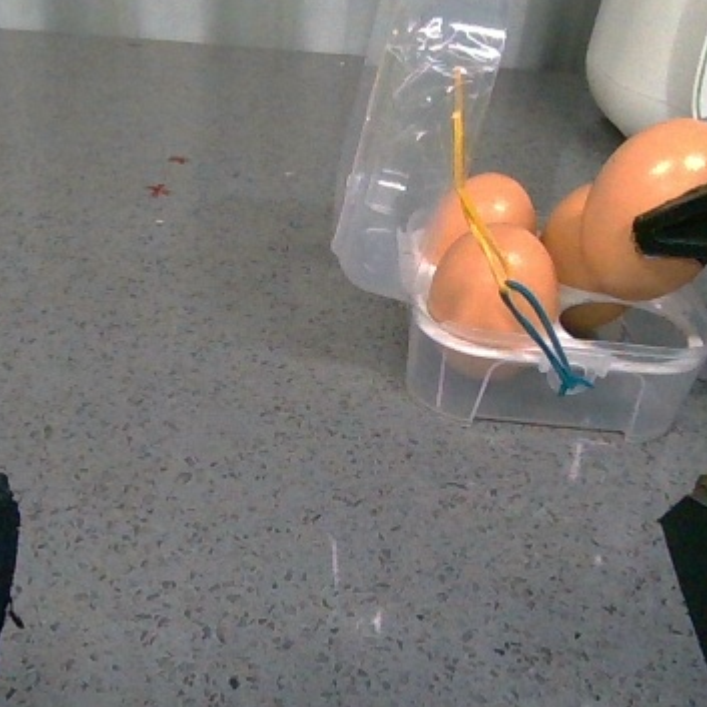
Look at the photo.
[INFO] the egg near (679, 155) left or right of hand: Right
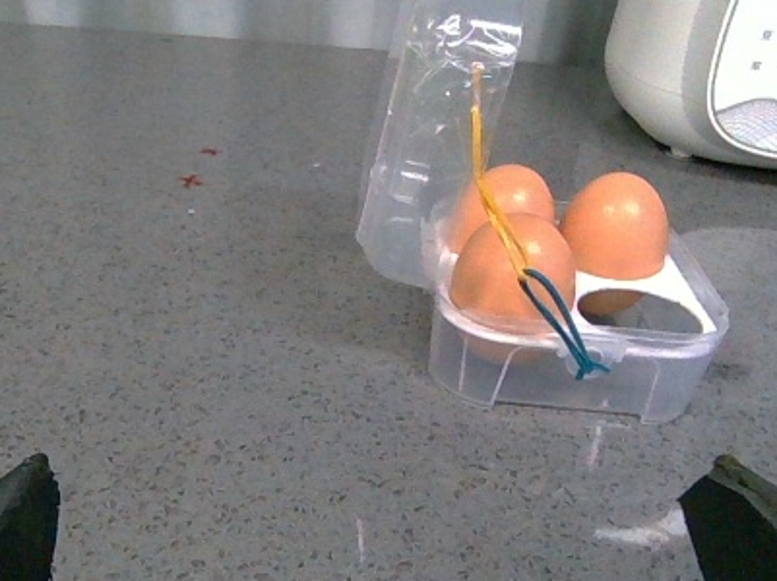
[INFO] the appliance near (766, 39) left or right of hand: Right
